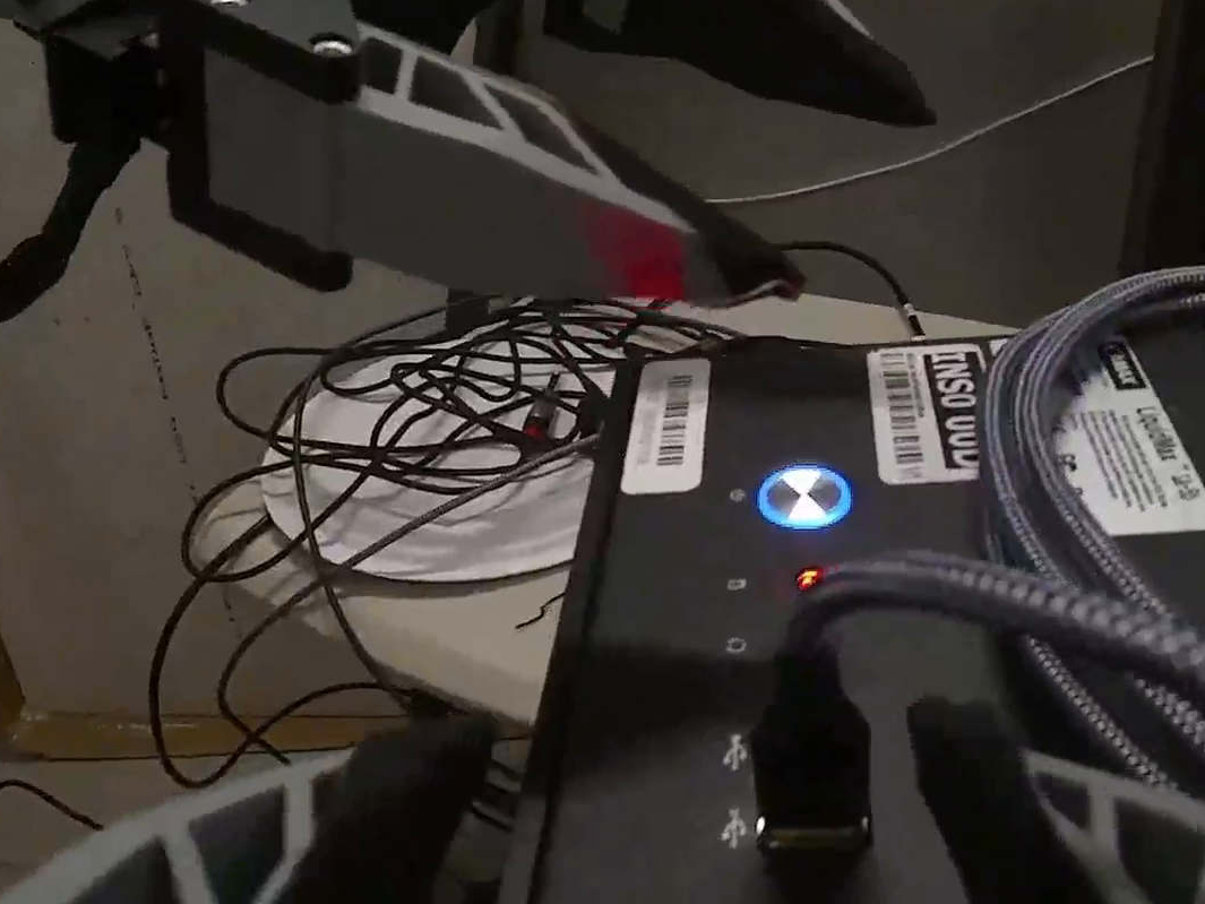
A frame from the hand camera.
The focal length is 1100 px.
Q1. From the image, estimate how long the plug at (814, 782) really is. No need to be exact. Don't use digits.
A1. three centimetres

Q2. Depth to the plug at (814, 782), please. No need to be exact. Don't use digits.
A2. fifteen centimetres

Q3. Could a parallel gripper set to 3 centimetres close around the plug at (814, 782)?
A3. yes

